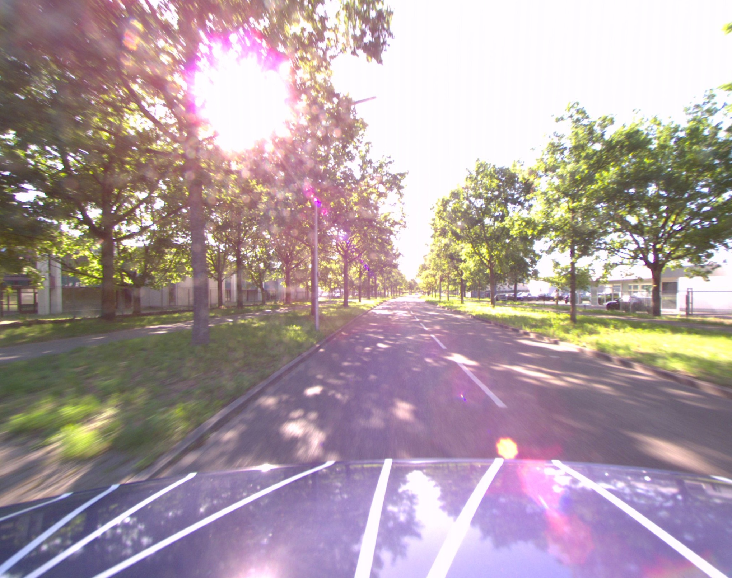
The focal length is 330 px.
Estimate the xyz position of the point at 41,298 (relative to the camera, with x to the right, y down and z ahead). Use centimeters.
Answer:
(-3107, 94, 3410)

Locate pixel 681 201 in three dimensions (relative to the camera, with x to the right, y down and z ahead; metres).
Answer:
(14.53, -4.02, 13.98)

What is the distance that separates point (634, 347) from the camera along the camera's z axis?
8.31m

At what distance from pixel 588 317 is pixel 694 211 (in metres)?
8.12

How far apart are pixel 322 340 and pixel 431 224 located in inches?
712

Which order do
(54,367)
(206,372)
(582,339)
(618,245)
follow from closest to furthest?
(206,372), (54,367), (582,339), (618,245)

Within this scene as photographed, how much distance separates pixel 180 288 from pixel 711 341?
49.8 m

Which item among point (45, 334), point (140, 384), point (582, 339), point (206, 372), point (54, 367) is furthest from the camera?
point (45, 334)

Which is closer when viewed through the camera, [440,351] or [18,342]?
[440,351]

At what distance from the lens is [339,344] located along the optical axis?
10.8 meters

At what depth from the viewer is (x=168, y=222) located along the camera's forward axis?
23.9 metres

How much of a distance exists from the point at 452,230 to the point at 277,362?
17663mm

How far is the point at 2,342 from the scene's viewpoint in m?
10.8

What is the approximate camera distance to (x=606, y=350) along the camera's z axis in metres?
7.83

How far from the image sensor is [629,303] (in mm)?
24403

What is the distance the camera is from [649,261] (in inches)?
698

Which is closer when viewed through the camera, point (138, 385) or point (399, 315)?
point (138, 385)

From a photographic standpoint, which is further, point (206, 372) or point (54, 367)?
point (54, 367)

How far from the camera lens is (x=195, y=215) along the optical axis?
26.9 ft

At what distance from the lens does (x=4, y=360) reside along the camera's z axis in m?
8.22

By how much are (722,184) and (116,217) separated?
25.7m

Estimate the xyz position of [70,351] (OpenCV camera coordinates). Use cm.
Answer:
(-763, 165, 912)

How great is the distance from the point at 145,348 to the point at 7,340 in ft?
19.6
